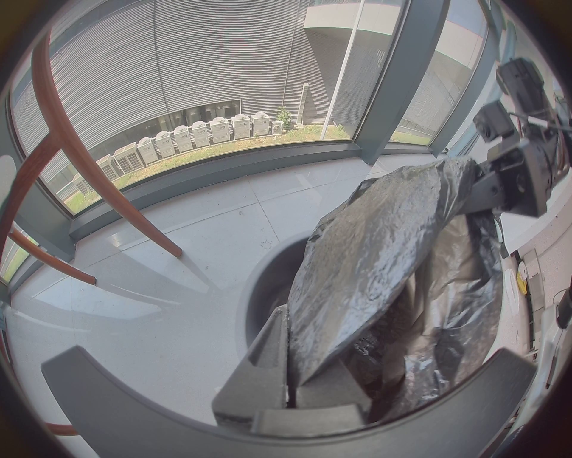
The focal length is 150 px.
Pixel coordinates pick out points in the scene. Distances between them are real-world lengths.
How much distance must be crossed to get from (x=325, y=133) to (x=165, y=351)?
1001 mm

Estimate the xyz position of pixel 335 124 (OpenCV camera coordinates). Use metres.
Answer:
(0.245, -0.513, 0.647)

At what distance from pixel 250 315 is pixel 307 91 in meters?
0.71

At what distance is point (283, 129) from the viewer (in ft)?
1.89

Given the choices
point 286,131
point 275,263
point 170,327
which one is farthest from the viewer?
point 286,131

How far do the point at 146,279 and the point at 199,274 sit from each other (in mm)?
165

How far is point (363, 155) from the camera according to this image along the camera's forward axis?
76.1cm

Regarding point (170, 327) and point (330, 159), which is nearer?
point (170, 327)

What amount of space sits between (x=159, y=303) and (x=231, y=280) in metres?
0.21

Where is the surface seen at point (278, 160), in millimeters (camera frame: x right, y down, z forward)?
(-29, -272, 582)

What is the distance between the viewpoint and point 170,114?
34.2 cm

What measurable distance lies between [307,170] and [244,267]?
1.558 feet

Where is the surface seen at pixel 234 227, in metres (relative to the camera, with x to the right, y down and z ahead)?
(-0.153, -0.007, 0.452)

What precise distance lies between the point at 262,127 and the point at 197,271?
0.55 meters

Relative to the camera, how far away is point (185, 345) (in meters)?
0.27

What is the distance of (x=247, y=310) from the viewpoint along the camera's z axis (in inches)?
5.47

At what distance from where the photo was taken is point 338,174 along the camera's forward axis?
662 mm

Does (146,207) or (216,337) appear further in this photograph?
(146,207)

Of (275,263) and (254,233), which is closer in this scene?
(275,263)

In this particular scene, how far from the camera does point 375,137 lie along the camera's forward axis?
25.65 inches

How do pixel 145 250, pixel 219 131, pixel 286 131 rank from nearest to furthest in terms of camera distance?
pixel 145 250 < pixel 219 131 < pixel 286 131

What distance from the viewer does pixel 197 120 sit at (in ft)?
1.32

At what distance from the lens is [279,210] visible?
50.8 cm
